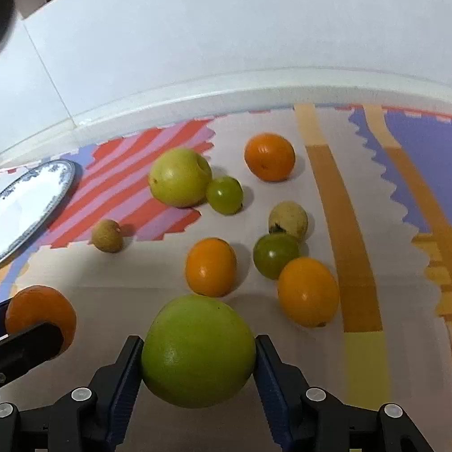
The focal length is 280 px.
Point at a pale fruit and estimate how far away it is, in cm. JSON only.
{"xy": [289, 219], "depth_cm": 16.3}
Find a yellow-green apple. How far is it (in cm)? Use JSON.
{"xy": [179, 176], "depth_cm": 19.9}
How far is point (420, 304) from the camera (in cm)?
12.7
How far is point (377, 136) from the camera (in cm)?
22.9
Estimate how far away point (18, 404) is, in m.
0.155
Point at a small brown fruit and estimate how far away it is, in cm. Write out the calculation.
Location: (108, 236)
Endpoints: (107, 219), (107, 253)
Span in the image = 253 - 219 = 34 px
Physical span ≈ 2.7 cm
Depth = focal length · physical span / span in the image = 280 · 2.7 / 34 = 22.2 cm
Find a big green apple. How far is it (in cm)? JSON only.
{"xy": [198, 351], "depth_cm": 9.1}
